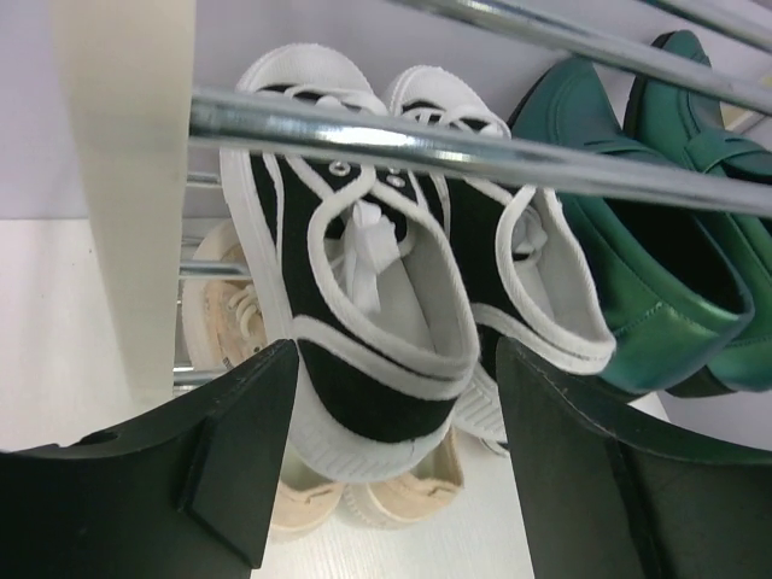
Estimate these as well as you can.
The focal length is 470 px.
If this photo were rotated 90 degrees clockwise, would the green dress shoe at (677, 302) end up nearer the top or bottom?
bottom
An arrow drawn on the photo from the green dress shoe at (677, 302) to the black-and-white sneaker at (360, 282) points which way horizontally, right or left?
left
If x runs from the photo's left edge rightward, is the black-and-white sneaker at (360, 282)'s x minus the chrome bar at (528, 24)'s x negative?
yes
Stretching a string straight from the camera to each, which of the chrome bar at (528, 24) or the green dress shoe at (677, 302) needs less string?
the chrome bar
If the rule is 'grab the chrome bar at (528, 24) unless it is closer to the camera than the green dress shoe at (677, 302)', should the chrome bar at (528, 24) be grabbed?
no
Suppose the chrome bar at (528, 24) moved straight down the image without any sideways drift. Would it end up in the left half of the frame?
no
